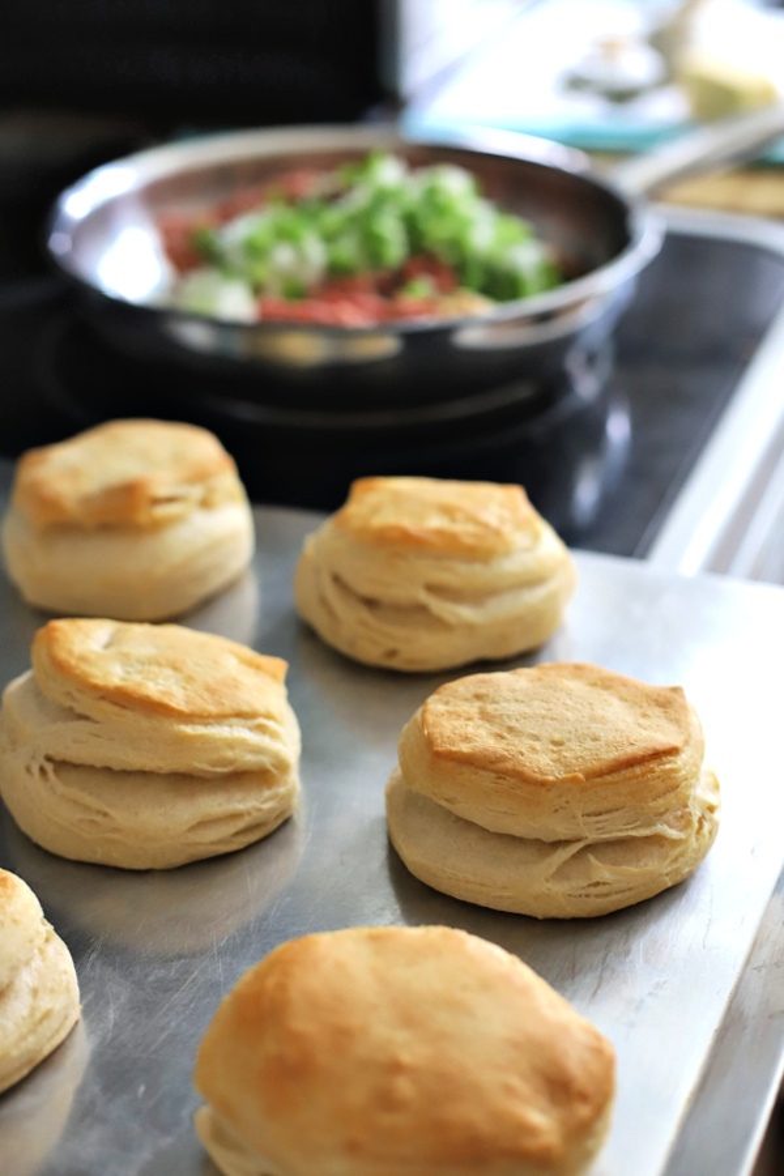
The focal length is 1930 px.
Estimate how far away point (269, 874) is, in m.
0.445
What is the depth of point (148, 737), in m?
0.442
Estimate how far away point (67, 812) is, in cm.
44.3
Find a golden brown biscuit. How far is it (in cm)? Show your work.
Location: (552, 791)
Endpoints: (387, 791), (716, 788)
Size in pixels = √((716 - 387)² + (791 - 788)²) = 329 px
Actual size ≈ 7.3 cm
Distance = focal length · actual size / size in pixels = 1930 · 7.3 / 329 = 42.8 cm
